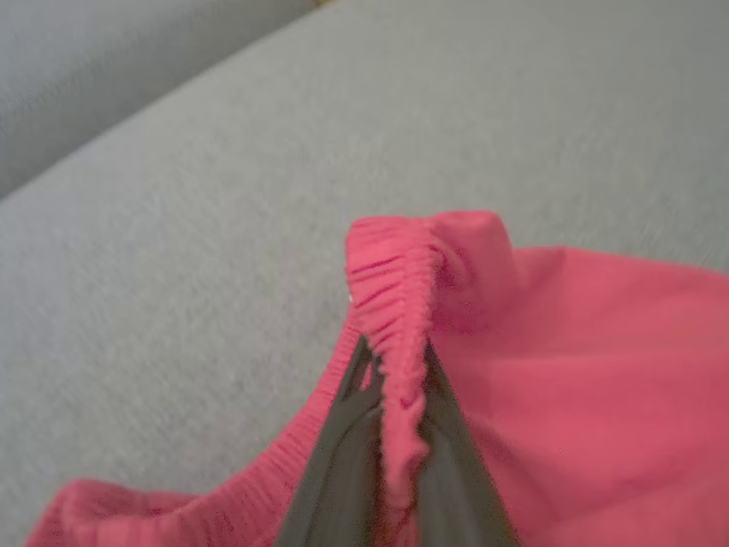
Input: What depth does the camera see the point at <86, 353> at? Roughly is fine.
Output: Roughly 151 millimeters from the viewpoint.
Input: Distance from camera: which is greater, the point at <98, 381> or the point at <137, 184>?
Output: The point at <137, 184> is deeper.
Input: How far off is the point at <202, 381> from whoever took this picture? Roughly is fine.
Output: 140 millimeters or so.
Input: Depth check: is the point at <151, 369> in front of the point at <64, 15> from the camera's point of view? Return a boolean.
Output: True
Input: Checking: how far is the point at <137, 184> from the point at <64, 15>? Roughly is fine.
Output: Approximately 304 millimeters.
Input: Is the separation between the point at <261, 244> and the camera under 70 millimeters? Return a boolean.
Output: False
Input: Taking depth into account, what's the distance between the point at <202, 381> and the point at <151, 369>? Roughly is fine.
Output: Around 20 millimeters, point to point.
